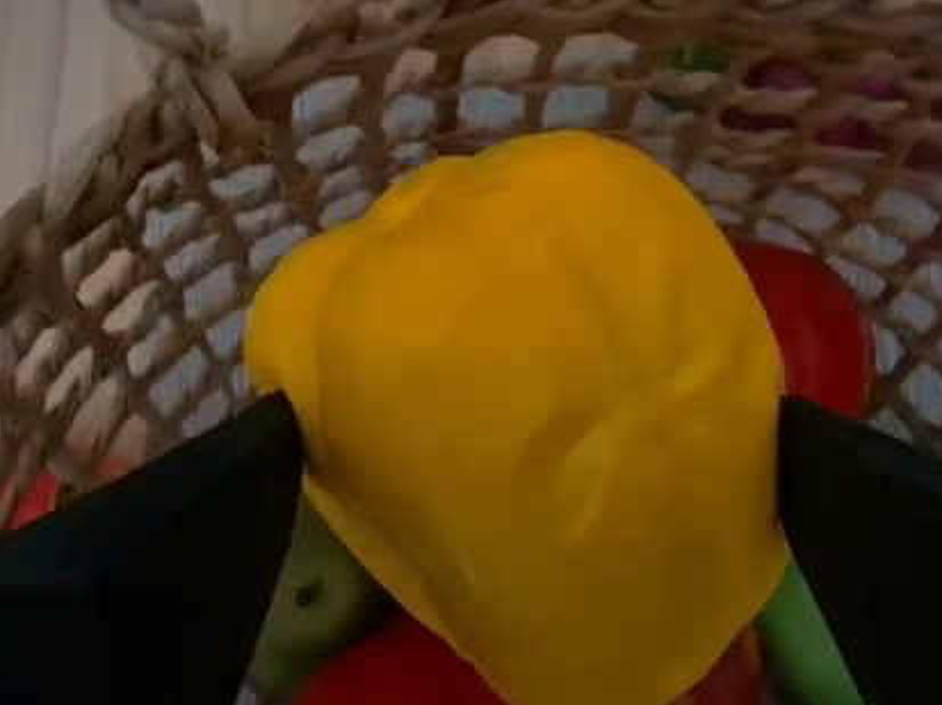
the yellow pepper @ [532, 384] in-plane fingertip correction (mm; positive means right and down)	[-4, -18]
